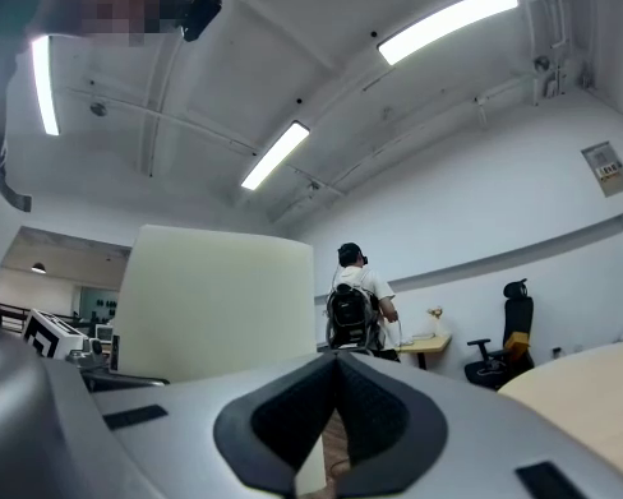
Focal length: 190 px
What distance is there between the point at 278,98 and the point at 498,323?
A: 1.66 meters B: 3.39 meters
B
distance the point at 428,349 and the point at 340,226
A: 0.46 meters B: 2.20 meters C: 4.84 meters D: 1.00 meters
B
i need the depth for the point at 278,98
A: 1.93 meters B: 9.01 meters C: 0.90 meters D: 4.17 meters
A
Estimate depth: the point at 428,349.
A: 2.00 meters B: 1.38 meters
B
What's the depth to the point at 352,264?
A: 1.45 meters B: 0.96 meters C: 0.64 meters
A
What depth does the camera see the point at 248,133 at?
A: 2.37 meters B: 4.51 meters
A
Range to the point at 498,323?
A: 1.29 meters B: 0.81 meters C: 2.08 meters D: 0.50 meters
A
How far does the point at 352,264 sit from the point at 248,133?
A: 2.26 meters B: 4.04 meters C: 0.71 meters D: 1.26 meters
A
